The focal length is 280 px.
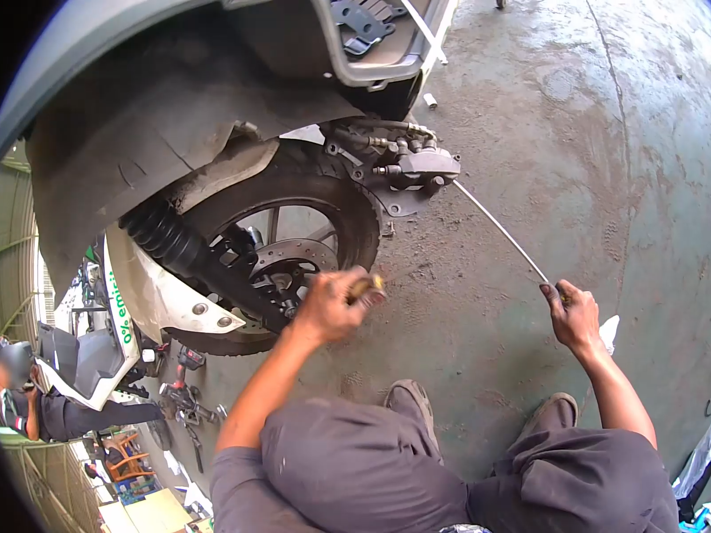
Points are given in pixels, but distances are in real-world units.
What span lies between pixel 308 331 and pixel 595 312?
43.4 centimetres

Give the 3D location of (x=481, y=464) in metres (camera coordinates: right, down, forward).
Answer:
(0.275, 0.454, 0.458)

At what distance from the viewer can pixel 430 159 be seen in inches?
13.01

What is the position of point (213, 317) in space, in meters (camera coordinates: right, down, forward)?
(-0.183, 0.063, 0.315)

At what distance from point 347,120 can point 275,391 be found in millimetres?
349

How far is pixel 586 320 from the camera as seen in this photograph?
0.30m

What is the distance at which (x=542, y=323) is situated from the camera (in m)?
0.43

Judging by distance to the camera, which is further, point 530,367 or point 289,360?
point 530,367

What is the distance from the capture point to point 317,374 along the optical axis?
0.68 meters

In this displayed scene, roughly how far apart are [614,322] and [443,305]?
1.215 feet

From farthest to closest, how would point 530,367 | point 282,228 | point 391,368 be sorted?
point 282,228
point 391,368
point 530,367

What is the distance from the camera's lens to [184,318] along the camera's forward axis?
0.28 meters

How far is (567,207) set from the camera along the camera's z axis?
1.336 feet

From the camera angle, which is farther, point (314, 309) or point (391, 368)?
point (391, 368)

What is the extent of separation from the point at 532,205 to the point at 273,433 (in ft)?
1.85

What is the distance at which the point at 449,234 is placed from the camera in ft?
1.77

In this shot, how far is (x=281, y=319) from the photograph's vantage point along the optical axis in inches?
16.36

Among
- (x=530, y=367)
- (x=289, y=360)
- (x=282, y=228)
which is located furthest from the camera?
(x=282, y=228)

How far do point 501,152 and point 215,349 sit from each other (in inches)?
27.53

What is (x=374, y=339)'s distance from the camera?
60.9 centimetres

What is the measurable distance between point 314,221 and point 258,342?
36.1 centimetres

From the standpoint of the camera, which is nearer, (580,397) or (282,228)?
(580,397)

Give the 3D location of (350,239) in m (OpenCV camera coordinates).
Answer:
(-0.008, -0.049, 0.497)
